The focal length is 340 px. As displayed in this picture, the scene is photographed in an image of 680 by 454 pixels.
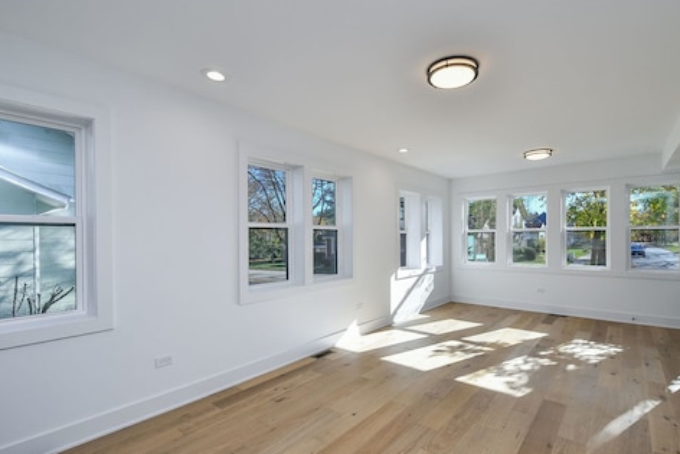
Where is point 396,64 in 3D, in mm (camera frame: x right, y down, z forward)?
(418, -1126, 2413)

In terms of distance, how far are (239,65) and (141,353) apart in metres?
2.24

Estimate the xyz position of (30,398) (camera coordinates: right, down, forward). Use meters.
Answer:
(-1.88, 1.07, 2.31)

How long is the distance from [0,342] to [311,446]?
1953mm

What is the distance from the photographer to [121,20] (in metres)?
2.13

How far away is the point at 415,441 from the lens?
2.20 metres

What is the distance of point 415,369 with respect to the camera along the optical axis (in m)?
3.41

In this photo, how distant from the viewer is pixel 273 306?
3619mm

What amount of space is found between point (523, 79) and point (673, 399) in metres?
2.90

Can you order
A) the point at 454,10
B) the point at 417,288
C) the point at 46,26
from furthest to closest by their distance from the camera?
the point at 417,288
the point at 46,26
the point at 454,10

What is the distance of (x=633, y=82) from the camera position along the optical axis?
250 centimetres

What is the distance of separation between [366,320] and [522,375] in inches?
84.4

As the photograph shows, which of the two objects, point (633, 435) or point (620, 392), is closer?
point (633, 435)

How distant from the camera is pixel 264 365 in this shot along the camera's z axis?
3480mm

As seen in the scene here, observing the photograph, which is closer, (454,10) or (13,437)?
(454,10)

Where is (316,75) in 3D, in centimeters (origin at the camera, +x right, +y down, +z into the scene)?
(-15, -112, 265)

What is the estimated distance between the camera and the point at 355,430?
238 centimetres

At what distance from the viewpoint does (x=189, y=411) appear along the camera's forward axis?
9.20 ft

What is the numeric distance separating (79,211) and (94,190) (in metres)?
0.18

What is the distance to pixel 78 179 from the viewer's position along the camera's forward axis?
264cm

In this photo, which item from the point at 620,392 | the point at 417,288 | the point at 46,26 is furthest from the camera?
the point at 417,288

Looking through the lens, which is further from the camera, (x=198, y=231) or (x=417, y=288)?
(x=417, y=288)

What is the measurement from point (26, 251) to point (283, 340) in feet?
7.04
